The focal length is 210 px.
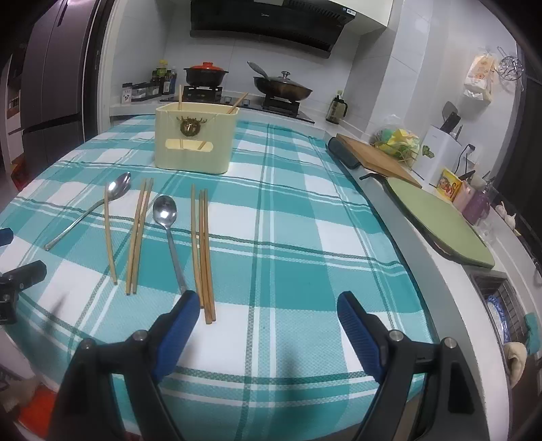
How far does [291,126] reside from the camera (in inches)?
31.48

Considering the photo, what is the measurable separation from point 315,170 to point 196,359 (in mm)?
492

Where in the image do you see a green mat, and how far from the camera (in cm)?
(437,217), 34.3 cm

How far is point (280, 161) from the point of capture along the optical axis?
518 millimetres

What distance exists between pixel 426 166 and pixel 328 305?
2.708 ft

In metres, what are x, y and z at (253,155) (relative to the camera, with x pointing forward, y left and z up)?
(0.513, 0.045, 0.165)

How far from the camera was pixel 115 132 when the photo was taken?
52.4 centimetres

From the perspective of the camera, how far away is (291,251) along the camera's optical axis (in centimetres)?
27.2

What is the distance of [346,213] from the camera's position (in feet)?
1.27

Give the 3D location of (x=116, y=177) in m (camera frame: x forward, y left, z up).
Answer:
(0.320, 0.299, 0.090)

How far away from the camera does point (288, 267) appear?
0.818 feet

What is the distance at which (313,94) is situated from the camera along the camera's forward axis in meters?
1.19

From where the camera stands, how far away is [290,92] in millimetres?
879

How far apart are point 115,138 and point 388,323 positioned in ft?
2.57

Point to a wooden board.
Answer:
(379, 158)

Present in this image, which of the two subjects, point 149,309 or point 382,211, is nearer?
point 149,309

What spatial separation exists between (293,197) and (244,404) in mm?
336

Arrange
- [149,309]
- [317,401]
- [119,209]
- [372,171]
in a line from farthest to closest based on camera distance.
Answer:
1. [372,171]
2. [119,209]
3. [149,309]
4. [317,401]

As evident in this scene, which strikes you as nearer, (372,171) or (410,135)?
(372,171)

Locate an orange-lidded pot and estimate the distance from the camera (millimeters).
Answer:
[205,74], 826 millimeters

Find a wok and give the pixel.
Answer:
(281, 88)
